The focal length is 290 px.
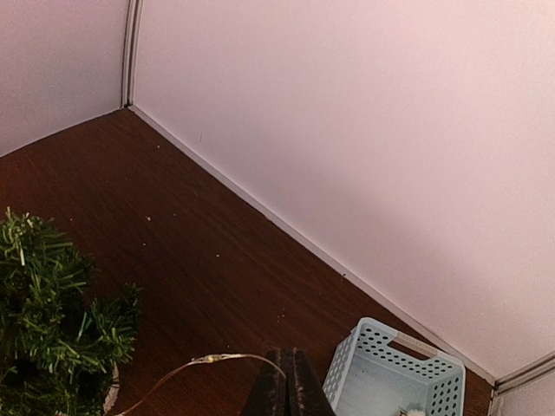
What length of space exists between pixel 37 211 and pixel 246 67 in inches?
18.00

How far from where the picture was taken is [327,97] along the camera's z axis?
432 millimetres

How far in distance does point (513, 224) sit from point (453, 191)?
113mm

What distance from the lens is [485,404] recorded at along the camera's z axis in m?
0.387

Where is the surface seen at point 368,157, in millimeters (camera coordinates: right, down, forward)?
(134, -76, 439)

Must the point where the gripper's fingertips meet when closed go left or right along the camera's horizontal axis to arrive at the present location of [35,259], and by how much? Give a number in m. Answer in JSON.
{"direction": "left", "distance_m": 0.136}

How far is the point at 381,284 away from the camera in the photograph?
52.8 centimetres

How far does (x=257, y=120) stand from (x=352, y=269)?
0.332m

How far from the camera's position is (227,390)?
1.068 feet

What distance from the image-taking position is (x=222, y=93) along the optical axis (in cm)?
53.9

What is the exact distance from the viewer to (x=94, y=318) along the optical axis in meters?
0.153

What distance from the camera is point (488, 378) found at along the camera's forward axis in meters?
0.451

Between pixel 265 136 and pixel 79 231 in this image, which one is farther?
pixel 265 136

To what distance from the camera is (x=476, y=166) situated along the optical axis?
348 mm

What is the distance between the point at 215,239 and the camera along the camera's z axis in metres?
0.492

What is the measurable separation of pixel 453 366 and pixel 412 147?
0.345 meters

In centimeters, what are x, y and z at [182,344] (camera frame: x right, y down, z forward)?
(-13.3, 18.6, 35.0)

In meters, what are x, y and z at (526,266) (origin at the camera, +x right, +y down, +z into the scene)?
(0.391, 0.096, 0.349)

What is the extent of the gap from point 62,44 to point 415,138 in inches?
29.14

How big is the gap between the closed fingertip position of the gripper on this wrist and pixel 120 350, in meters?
0.125

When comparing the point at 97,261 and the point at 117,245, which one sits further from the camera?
the point at 117,245

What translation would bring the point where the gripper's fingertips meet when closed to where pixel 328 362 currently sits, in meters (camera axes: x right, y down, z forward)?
(0.068, 0.180, 0.303)

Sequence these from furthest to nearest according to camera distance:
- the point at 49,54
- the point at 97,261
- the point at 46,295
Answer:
the point at 49,54, the point at 97,261, the point at 46,295

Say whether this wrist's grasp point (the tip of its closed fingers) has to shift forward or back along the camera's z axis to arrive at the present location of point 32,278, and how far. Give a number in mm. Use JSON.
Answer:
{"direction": "forward", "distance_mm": 23}

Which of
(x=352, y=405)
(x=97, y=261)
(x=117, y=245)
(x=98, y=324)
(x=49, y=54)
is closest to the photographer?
(x=98, y=324)

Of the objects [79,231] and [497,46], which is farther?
[79,231]

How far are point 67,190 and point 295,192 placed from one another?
43.8 cm
